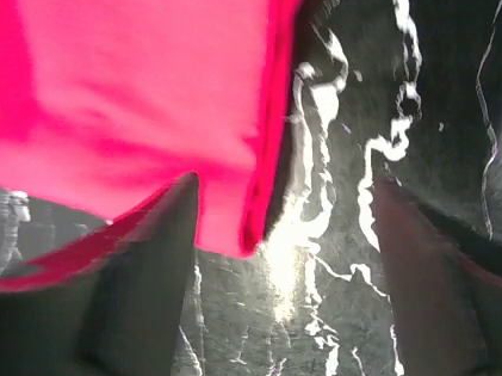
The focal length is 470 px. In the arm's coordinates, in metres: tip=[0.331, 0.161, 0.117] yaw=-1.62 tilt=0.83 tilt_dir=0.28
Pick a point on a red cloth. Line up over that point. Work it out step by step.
Red cloth: pixel (130, 6)
Spot straight below the gripper: (355, 140)
Offset right in the image ≈ -0.120 m
Offset up in the image ≈ 0.074 m
Image right, in the arm's axes = (cos(yaw), sin(yaw)) = (cos(-1.62), sin(-1.62)) = (-0.049, -0.999)
Image up, in the arm's axes = (-sin(yaw), cos(yaw)) = (0.999, -0.049)
Move = offset right · image right + offset up · image up = -0.120 · (-0.049, -0.999) + 0.074 · (0.999, -0.049) = (0.080, 0.116) m
New position = tip + move = (0.331, 0.161) + (0.080, 0.116) = (0.411, 0.277) m
Distance to move = √(0.080² + 0.116²) = 0.141 m
Lined up before the move (within 0.02 m)? 0.141 ≥ 0.02, so no
